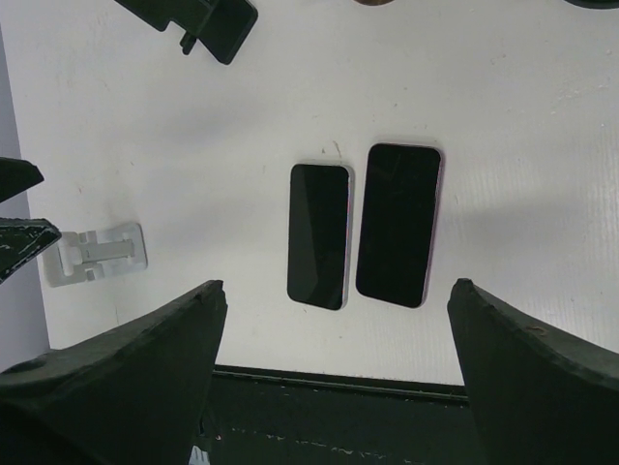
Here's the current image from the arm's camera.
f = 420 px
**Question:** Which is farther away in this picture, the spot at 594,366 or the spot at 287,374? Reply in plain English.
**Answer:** Out of the spot at 594,366 and the spot at 287,374, the one further from the camera is the spot at 287,374.

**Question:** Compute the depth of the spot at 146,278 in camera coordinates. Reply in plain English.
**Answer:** The photo places the spot at 146,278 at a depth of 0.598 metres.

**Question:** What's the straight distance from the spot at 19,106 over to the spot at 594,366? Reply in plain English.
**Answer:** The spot at 19,106 and the spot at 594,366 sit about 0.897 metres from each other.

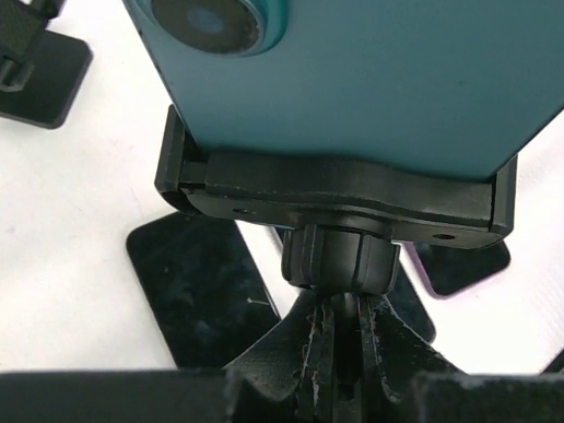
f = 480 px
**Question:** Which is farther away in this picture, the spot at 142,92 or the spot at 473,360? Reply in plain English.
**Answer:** Out of the spot at 142,92 and the spot at 473,360, the one further from the camera is the spot at 142,92.

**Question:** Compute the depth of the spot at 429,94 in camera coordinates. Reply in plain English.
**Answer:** The photo places the spot at 429,94 at a depth of 0.073 metres.

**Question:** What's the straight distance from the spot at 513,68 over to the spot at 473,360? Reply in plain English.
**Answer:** The spot at 513,68 and the spot at 473,360 sit about 0.301 metres from each other.

